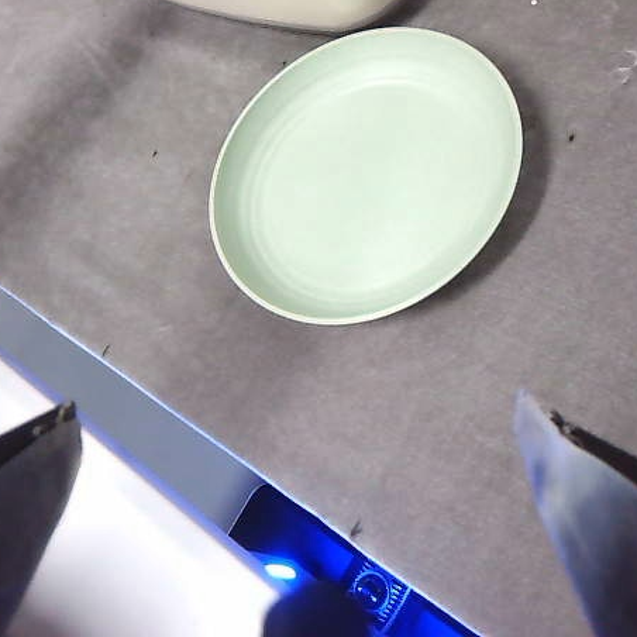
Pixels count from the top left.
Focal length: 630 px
<question>How far past the fingertips, in the pointing direction, is the plate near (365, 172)?</question>
<answer>28.7cm</answer>
<question>Is the plate to the gripper's left or to its right?</question>
<answer>right</answer>
